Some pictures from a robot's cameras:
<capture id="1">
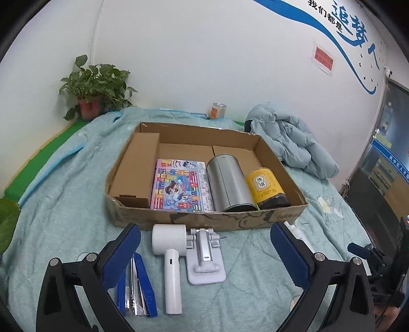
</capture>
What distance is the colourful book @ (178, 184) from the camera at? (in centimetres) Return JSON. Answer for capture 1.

{"estimate_cm": 35.8}

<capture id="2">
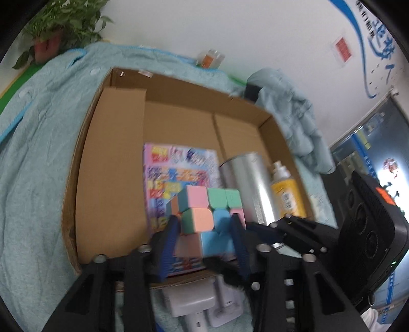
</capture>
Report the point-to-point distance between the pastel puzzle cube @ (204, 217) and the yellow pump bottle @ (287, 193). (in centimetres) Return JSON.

{"estimate_cm": 22.3}

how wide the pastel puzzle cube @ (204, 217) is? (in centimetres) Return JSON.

{"estimate_cm": 2.4}

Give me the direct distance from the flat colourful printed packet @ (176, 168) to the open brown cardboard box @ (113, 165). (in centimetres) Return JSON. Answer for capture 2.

{"estimate_cm": 9.8}

